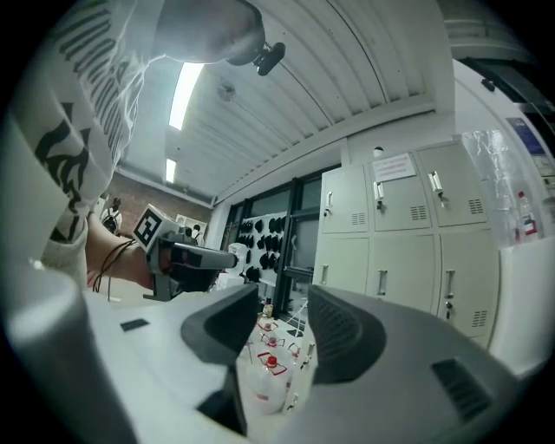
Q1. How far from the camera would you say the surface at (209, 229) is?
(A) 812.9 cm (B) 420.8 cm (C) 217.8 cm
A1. B

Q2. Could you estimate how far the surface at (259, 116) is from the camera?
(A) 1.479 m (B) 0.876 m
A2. A

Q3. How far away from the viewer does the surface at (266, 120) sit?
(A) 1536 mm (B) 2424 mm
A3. A

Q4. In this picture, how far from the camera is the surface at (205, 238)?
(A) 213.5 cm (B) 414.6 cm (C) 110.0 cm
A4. B

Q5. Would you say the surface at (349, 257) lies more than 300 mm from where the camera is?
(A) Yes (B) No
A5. A

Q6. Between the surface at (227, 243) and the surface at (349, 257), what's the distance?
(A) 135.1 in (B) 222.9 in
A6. A

